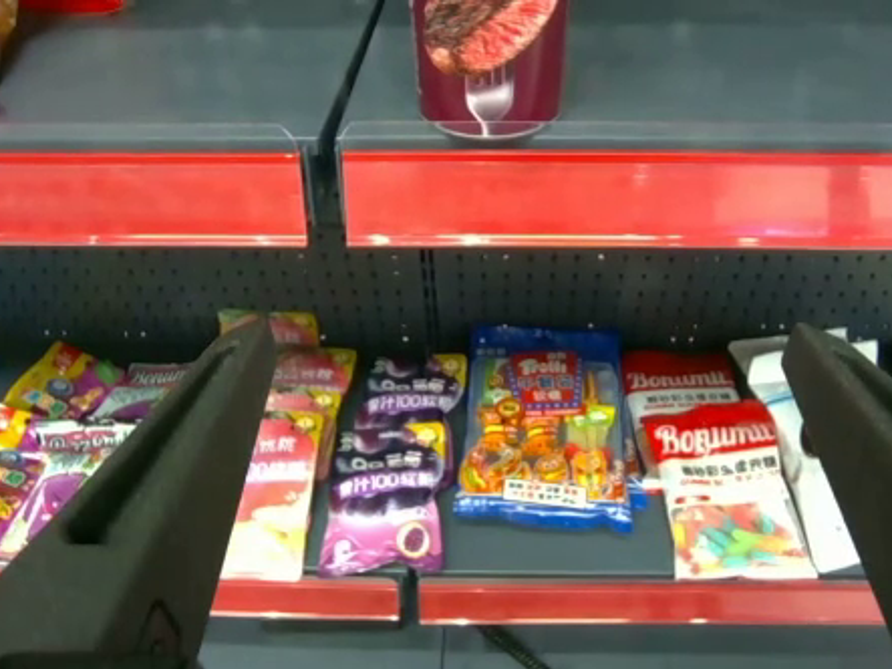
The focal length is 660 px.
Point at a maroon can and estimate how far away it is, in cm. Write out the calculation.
Pixel: (492, 41)
Edge pixels: (417, 69), (562, 69)
Span in the image = 562 - 417 = 145 px
Actual span ~ 6.1 cm
Depth = focal length * actual span / span in the image = 660 * 6.1 / 145 = 27.8 cm
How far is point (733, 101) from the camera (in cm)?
30.7
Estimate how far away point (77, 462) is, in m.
0.654
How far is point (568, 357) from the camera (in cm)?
72.4
